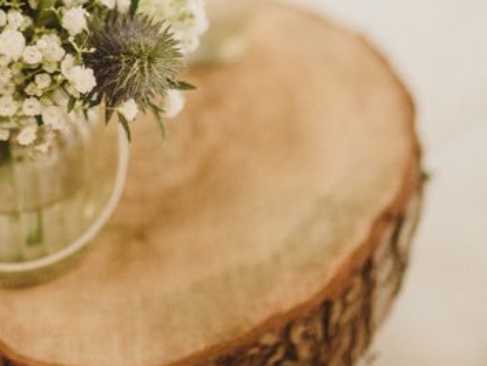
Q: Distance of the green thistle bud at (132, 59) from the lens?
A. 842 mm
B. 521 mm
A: B.
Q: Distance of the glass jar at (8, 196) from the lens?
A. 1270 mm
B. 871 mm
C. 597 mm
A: C.
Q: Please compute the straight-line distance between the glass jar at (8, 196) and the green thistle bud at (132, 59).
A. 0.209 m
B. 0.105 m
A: B.
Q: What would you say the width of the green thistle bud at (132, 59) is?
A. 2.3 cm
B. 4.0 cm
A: B.
